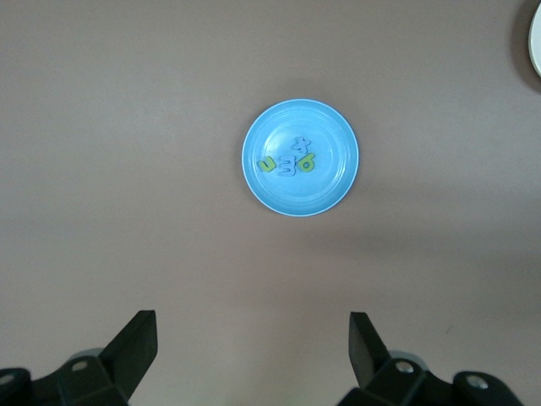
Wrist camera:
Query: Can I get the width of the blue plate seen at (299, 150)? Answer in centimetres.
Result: 20.0 centimetres
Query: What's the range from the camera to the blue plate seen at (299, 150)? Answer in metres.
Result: Looks like 0.577 metres.
